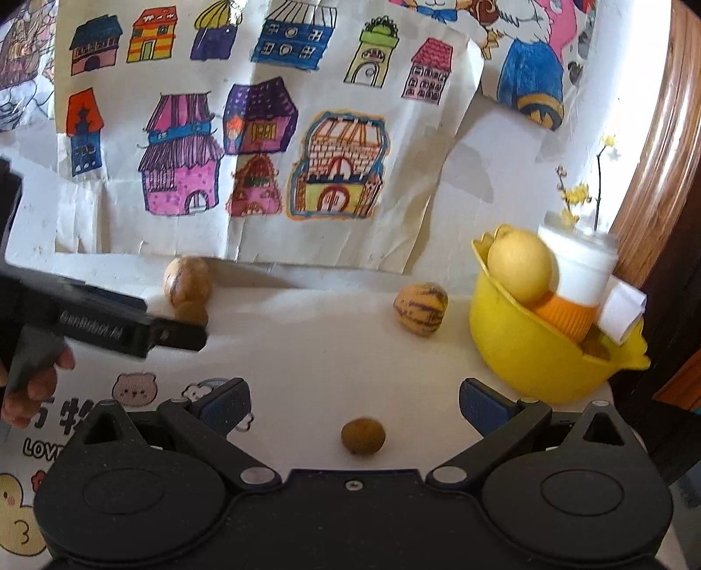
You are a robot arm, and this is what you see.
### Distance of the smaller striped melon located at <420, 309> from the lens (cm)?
about 29.7 centimeters

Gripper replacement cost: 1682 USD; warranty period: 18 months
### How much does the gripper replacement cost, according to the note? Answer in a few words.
1682 USD

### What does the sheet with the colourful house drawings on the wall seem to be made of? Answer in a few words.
Paper

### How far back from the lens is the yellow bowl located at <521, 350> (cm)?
about 23.9 centimeters

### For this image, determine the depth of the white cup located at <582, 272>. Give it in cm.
about 21.8 centimeters

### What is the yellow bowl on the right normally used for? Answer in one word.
Holding

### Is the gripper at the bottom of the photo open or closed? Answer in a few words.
It is open

